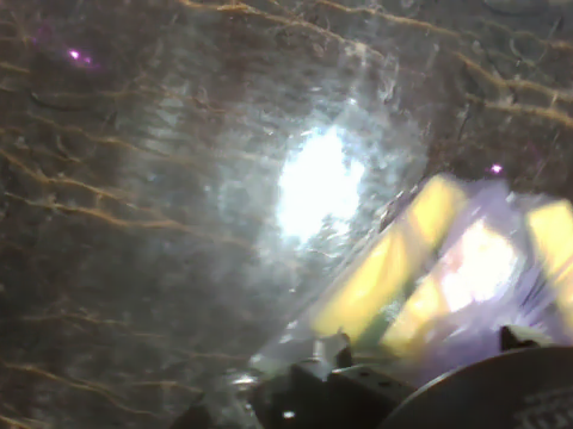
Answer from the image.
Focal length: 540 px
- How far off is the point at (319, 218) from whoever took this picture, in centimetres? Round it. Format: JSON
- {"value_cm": 35}
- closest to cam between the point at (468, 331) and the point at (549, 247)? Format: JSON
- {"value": "point at (468, 331)"}
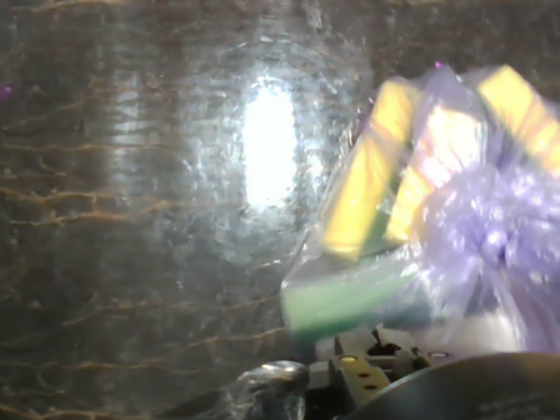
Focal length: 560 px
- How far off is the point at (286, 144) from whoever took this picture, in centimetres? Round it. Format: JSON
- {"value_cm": 39}
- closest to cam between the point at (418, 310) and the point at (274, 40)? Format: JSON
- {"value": "point at (418, 310)"}
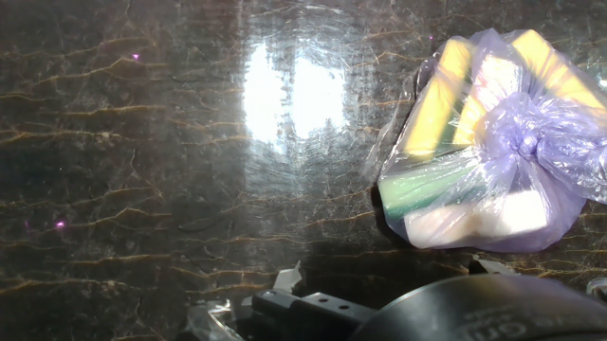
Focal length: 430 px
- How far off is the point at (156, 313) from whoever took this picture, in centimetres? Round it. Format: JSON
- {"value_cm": 43}
